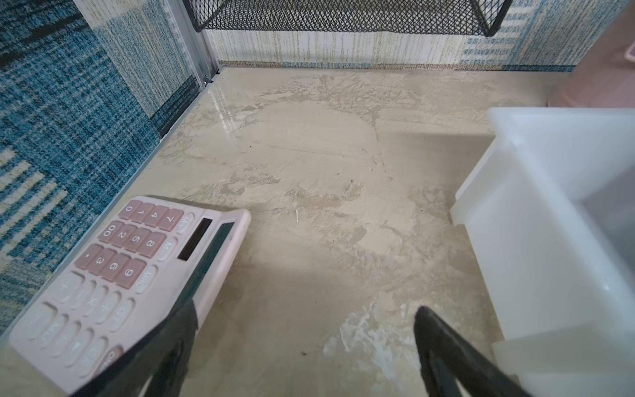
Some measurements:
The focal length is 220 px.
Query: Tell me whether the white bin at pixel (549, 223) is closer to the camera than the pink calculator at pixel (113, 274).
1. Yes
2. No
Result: 1
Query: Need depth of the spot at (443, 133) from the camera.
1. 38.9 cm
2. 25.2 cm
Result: 2
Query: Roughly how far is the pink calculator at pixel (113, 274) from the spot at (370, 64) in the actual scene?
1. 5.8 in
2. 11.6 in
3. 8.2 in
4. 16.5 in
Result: 4
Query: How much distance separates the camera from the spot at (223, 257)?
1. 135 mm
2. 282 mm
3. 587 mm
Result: 1
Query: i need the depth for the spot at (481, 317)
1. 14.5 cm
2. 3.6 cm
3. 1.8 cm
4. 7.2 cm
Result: 1
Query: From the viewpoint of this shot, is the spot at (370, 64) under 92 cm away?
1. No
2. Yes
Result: 2
